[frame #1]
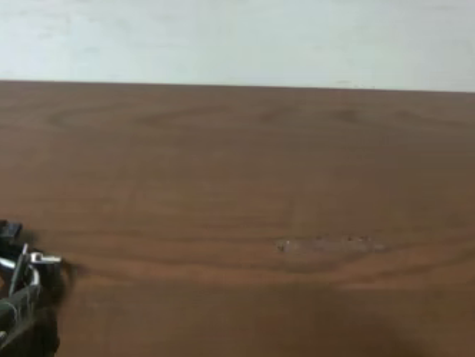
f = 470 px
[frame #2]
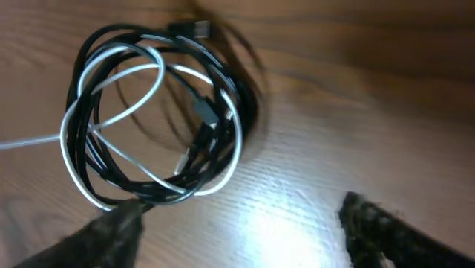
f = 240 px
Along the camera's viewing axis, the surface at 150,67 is 8.2 inches out.
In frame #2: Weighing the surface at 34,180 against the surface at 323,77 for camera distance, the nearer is the surface at 323,77.
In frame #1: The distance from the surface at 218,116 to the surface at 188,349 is 12.2 inches.
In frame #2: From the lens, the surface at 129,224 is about 3.5 inches away.
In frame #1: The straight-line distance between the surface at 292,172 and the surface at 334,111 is 5.8 inches.
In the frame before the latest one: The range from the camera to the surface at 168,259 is 13.8 inches.
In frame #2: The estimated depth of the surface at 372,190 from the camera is 6.0 inches.
